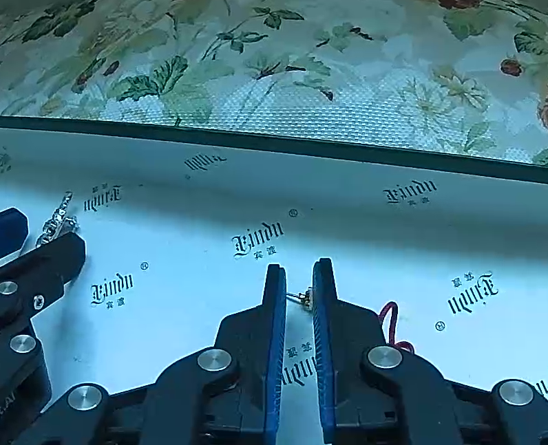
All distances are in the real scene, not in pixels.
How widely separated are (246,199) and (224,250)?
0.82 inches

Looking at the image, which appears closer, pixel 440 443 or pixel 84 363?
pixel 440 443

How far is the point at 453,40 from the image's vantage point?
199mm

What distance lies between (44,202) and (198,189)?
0.260ft

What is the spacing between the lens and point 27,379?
8.1cm

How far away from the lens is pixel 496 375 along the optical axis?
116 mm

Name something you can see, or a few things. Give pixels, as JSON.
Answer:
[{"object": "red cord", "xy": [393, 312]}, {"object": "small gold earring stud", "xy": [303, 298]}]

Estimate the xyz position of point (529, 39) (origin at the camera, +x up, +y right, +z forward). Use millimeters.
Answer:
(108, 156, 205)

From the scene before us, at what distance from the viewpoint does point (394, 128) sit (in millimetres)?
174

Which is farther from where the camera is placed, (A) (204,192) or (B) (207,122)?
(B) (207,122)

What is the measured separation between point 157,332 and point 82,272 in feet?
0.140

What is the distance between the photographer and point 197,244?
6.08 inches

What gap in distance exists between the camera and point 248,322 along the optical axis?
0.095m

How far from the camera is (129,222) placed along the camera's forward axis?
0.163 m

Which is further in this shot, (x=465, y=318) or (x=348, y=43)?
(x=348, y=43)

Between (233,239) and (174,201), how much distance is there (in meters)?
0.030

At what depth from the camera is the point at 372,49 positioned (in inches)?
7.64

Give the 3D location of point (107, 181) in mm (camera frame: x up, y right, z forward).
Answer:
(16, -72, 172)
